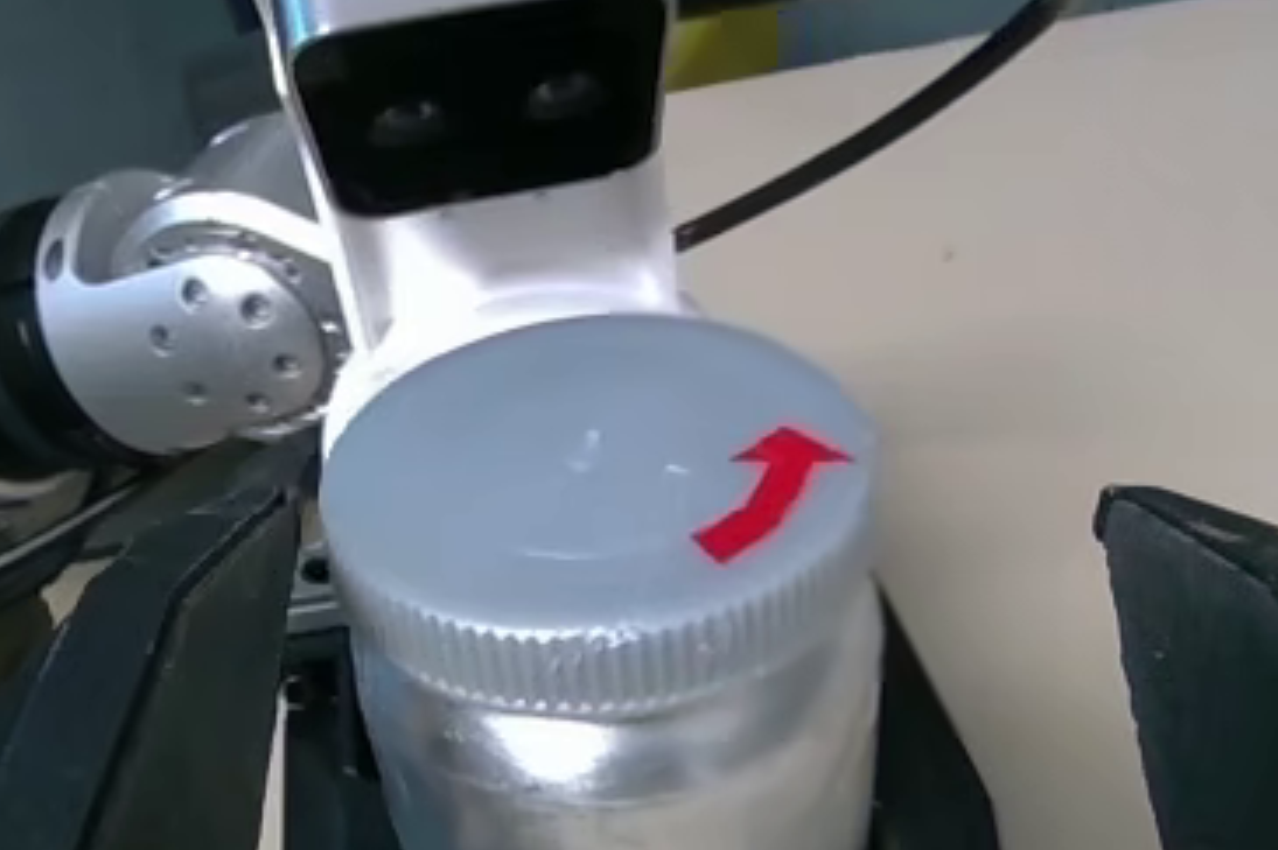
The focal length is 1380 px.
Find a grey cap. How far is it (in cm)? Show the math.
Position in the image: (589, 512)
Opposite edges: (323, 515), (866, 515)
Span in pixels = 866 - 323 = 543 px
True span: about 4.8 cm
Distance from the camera = focal length * true span / span in pixels = 1380 * 4.8 / 543 = 12.2 cm
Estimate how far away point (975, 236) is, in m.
0.537
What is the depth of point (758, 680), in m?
0.118
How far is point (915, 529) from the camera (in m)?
0.396
